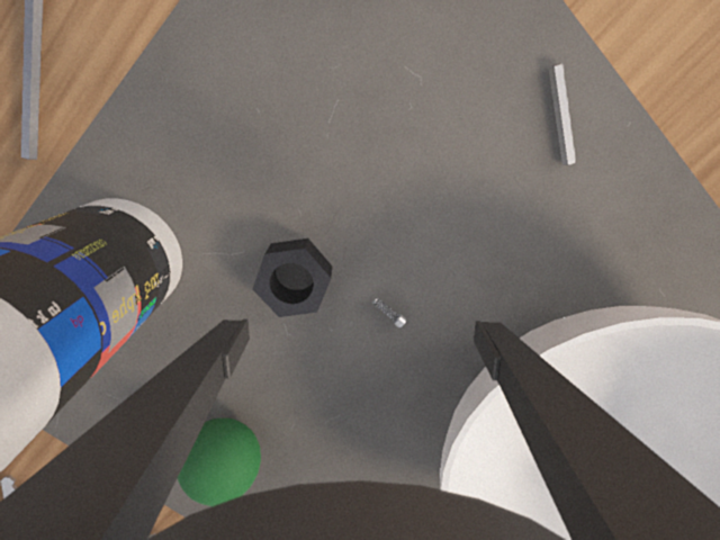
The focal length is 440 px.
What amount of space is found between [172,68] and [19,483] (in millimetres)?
260

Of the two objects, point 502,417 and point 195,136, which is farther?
point 502,417

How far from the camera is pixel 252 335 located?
9.19 inches

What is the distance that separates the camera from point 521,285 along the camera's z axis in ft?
0.740

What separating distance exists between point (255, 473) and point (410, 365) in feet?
0.321

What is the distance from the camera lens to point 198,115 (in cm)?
19.5

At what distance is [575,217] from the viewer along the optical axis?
0.701ft

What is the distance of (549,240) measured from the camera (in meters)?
0.217

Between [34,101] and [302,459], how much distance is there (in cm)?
22.4

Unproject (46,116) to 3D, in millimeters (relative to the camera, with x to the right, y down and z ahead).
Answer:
(-137, -67, 194)

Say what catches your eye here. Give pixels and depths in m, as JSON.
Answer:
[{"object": "ball", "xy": [221, 462], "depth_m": 0.216}, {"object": "nut", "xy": [287, 296], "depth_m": 0.215}, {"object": "bolt", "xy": [390, 313], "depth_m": 0.225}, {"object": "bowl", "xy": [620, 377], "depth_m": 0.241}]

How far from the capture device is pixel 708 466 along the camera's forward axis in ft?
0.763

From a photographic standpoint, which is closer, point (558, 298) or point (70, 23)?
point (70, 23)

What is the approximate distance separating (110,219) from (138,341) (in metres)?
0.079

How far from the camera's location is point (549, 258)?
22.1 cm

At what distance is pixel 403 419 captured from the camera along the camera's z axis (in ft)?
0.833

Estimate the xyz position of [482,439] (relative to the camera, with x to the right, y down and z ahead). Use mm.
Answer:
(67, 93, 245)

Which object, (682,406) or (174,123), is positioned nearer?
(174,123)
